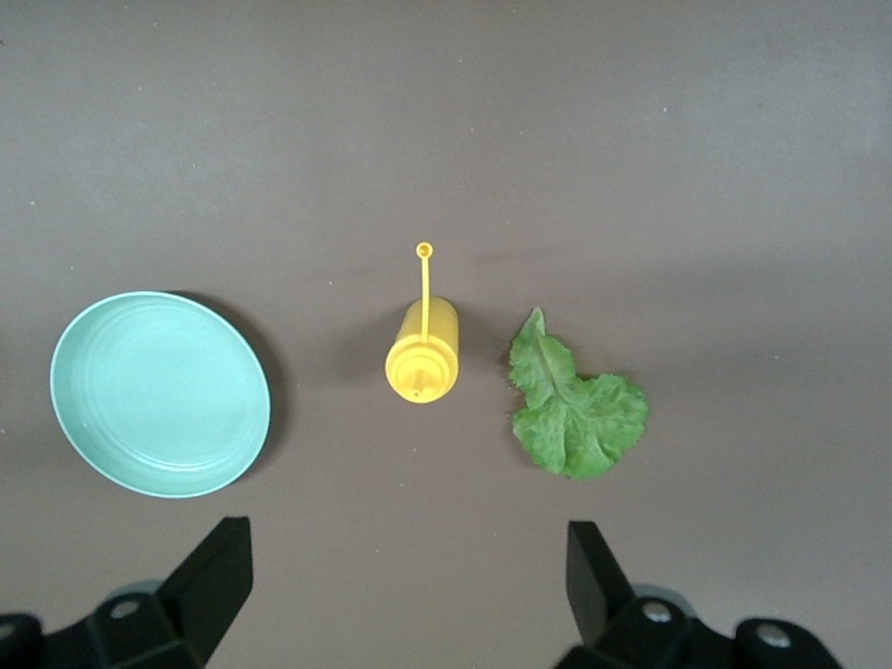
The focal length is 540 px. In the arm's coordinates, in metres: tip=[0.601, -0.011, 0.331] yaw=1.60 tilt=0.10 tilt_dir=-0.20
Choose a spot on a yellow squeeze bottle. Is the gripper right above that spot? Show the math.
Yellow squeeze bottle: at (423, 358)
Spot straight below the gripper: (435, 369)
Error right in the picture ≈ -0.008 m
Error up in the picture ≈ 0.007 m
Picture right, in the arm's axes = (cos(yaw), sin(yaw)) = (cos(1.60), sin(1.60)) = (-0.029, 1.000)
Picture up, in the arm's axes = (-sin(yaw), cos(yaw)) = (-1.000, -0.029)
Move = error right · picture right + error up · picture up = -0.008 · (-0.029, 1.000) + 0.007 · (-1.000, -0.029) = (-0.007, -0.008) m
Goal = tip + move = (0.601, -0.011) + (-0.007, -0.008) = (0.594, -0.019) m
Length of the move = √((-0.007)² + (-0.008)²) = 0.011 m
Lined up (within 0.02 m)? 0.011 < 0.02, so yes
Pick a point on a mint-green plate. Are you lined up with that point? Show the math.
Mint-green plate: at (159, 390)
Spot straight below the gripper: (435, 369)
Error right in the picture ≈ -0.265 m
Error up in the picture ≈ -0.061 m
Picture right, in the arm's axes = (cos(yaw), sin(yaw)) = (cos(1.60), sin(1.60)) = (-0.029, 1.000)
Picture up, in the arm's axes = (-sin(yaw), cos(yaw)) = (-1.000, -0.029)
Move = error right · picture right + error up · picture up = -0.265 · (-0.029, 1.000) + (-0.061) · (-1.000, -0.029) = (0.069, -0.263) m
Goal = tip + move = (0.601, -0.011) + (0.069, -0.263) = (0.670, -0.274) m
Length of the move = √(0.069² + (-0.263)²) = 0.272 m
Lined up (within 0.02 m)? 0.272 ≥ 0.02, so no
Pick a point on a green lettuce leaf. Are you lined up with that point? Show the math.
Green lettuce leaf: at (577, 425)
Spot straight below the gripper: (435, 369)
Error right in the picture ≈ 0.124 m
Error up in the picture ≈ -0.096 m
Picture right, in the arm's axes = (cos(yaw), sin(yaw)) = (cos(1.60), sin(1.60)) = (-0.029, 1.000)
Picture up, in the arm's axes = (-sin(yaw), cos(yaw)) = (-1.000, -0.029)
Move = error right · picture right + error up · picture up = 0.124 · (-0.029, 1.000) + (-0.096) · (-1.000, -0.029) = (0.092, 0.127) m
Goal = tip + move = (0.601, -0.011) + (0.092, 0.127) = (0.693, 0.116) m
Length of the move = √(0.092² + 0.127²) = 0.157 m
Lined up (within 0.02 m)? 0.157 ≥ 0.02, so no
